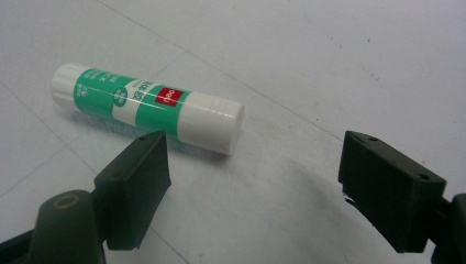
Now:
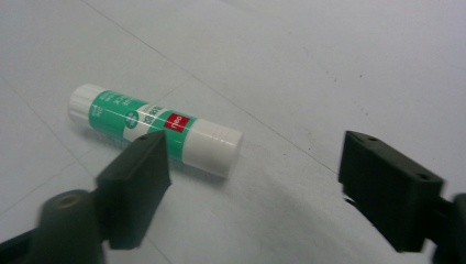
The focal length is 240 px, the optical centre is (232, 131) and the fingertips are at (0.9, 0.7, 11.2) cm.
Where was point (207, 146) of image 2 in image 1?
[204, 120]
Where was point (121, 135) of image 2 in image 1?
[110, 115]
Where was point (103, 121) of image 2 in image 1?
[90, 101]
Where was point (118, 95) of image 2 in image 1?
[104, 72]
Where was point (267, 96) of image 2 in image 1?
[268, 67]
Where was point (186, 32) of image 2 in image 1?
[176, 6]
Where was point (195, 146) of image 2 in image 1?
[190, 122]
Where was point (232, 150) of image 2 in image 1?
[231, 122]
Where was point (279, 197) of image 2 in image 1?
[287, 172]
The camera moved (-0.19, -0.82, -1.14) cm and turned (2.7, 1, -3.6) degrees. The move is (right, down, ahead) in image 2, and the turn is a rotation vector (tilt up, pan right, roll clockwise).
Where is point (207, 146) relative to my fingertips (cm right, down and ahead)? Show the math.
Same point in image 1: (204, 120)
Lens distortion: small
Without the rotation = (204, 120) rotated by (-2.7, -1, 3.6) degrees = (200, 129)
Shift in y = 129 - 146 = -17 px
Pixels from centre = 129 - 131 = -2 px
Depth = (focal length * move down - pixels from centre * move ahead) / shift = (240 * (-0.82) - (-2) * (-1.14)) / (-17) = (-196.8 - 2.28) / (-17) = -199.08 / (-17) = 11.7 cm
Right of the camera = (x - centre x) * depth / focal length = (207 - 232) * 11.7 / 240 = -1.2 cm
Down from the camera = (y - centre y) * depth / focal length = (146 - 131) * 11.7 / 240 = 0.7 cm
From the fingertips = (right, down, depth) - fingertips = (-1.2, 0.7, 11.7) - (0.9, 0.7, 11.2) = (-2.1, 0.0, 0.5) cm
Between the fingers? maybe
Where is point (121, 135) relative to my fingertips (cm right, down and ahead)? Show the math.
Same point in image 1: (110, 115)
Lens distortion: small
Without the rotation = (110, 115) rotated by (-2.7, -1, 3.6) degrees = (106, 118)
Shift in y = 118 - 135 = -17 px
Pixels from centre = 118 - 131 = -13 px
Depth = (focal length * move down - pixels from centre * move ahead) / shift = (240 * (-0.82) - (-13) * (-1.14)) / (-17) = (-196.8 - 14.82) / (-17) = -211.62 / (-17) = 12.4 cm
Right of the camera = (x - centre x) * depth / focal length = (121 - 232) * 12.4 / 240 = -5.7 cm
Down from the camera = (y - centre y) * depth / focal length = (135 - 131) * 12.4 / 240 = 0.2 cm
From the fingertips = (right, down, depth) - fingertips = (-5.7, 0.2, 12.4) - (0.9, 0.7, 11.2) = (-6.6, -0.5, 1.2) cm
Between the fingers? no
